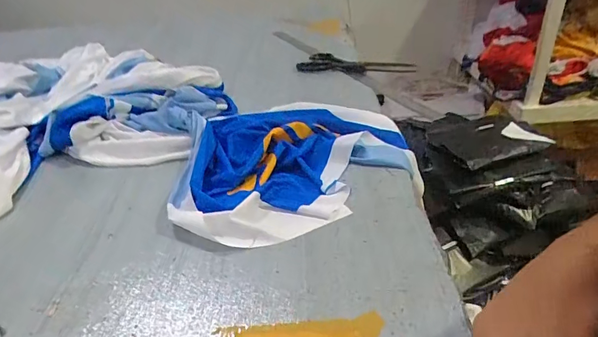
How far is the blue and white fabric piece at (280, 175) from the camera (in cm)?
57.3
